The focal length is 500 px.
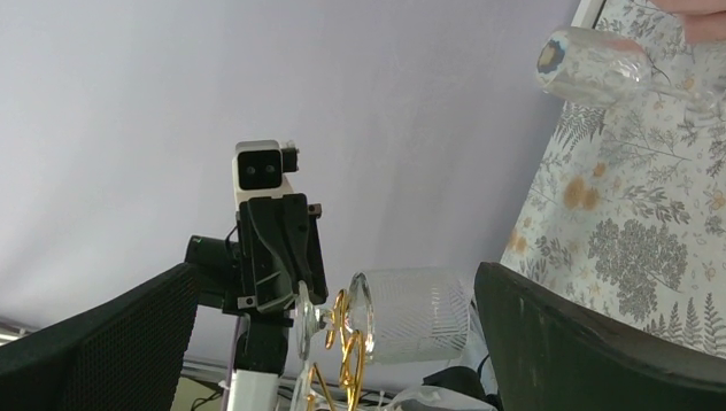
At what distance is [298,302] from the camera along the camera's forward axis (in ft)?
1.305

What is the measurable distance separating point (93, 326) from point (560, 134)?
0.777 metres

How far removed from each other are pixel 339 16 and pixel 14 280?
2.437 ft

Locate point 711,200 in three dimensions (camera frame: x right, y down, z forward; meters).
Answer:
(0.330, -0.005, 0.483)

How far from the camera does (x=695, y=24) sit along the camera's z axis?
516 millimetres

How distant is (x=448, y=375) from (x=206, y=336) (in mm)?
495

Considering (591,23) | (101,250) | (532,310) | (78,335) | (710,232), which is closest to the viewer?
(78,335)

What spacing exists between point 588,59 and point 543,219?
13.85 inches

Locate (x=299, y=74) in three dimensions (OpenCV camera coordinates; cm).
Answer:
(-10.1, -20.6, 77.3)

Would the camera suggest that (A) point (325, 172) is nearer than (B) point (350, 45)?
No

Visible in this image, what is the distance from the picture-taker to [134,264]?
2.865 feet

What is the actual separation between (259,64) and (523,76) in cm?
41.8

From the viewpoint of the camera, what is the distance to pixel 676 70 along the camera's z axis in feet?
1.849

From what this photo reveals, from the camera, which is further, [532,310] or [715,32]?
[715,32]

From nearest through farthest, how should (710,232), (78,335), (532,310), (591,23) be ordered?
(78,335) < (532,310) < (710,232) < (591,23)

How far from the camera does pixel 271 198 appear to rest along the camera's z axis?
1.479ft

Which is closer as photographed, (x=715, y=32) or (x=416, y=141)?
(x=715, y=32)

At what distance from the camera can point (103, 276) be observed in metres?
0.876

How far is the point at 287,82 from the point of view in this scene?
777mm

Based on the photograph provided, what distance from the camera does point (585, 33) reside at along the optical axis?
0.453 meters

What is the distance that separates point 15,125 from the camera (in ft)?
2.530

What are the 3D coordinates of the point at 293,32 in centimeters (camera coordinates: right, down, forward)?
(-10.7, -26.3, 75.0)

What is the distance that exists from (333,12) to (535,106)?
35.8 centimetres
